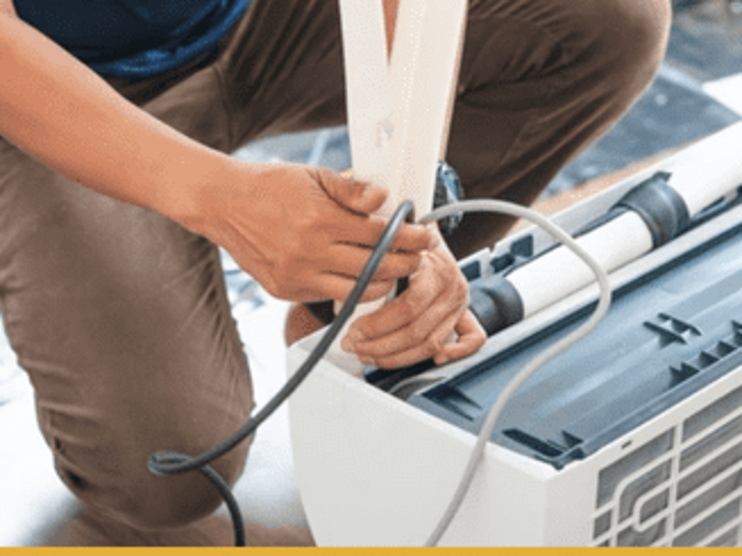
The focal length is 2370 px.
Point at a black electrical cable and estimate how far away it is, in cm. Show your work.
Pixel: (203, 464)
Edge pixels: (207, 477), (411, 205)
Span in pixels = √((411 - 207)² + (477 - 205)²) = 340 px
Physical span ≈ 28.5 cm
Depth = focal length · physical span / span in pixels = 2370 · 28.5 / 340 = 198.7 cm
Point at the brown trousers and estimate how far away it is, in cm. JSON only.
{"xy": [280, 73], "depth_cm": 237.9}
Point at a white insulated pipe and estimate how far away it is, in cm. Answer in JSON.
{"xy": [729, 173], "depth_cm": 212.3}
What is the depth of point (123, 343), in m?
2.174
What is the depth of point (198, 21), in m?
2.319
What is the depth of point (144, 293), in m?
2.189
